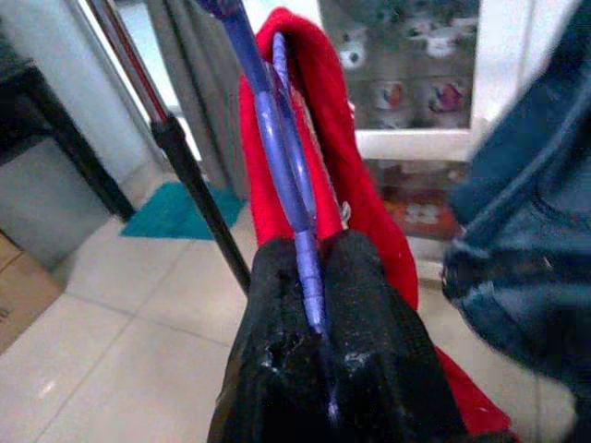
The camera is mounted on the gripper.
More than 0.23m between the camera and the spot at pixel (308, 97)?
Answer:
no
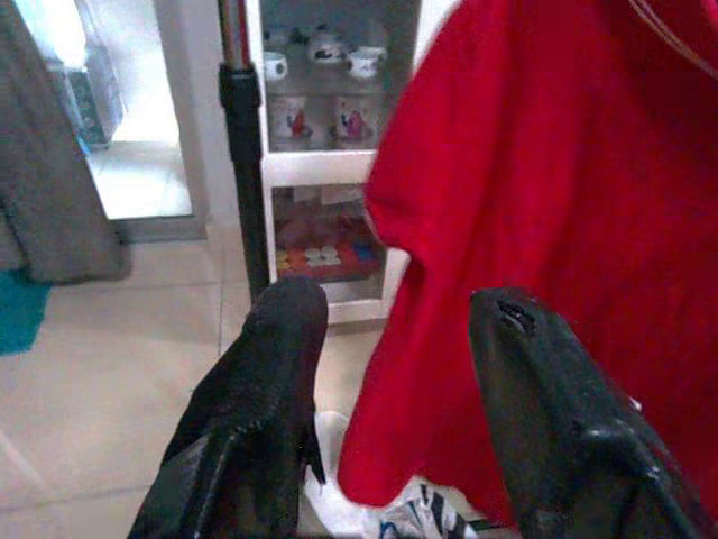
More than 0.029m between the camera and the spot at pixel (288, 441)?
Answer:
yes
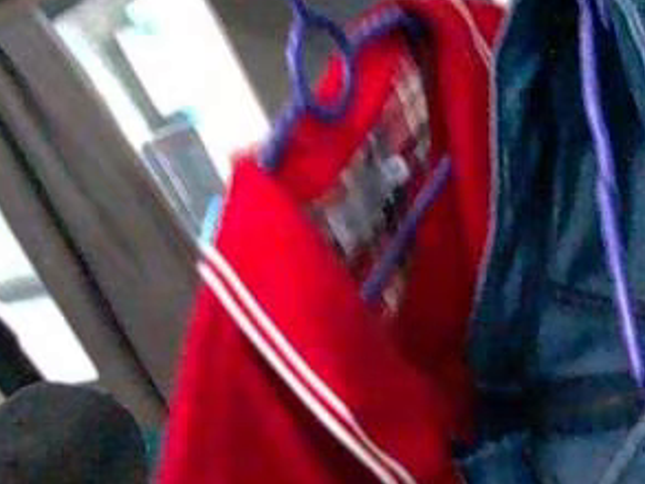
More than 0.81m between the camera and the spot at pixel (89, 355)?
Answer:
yes
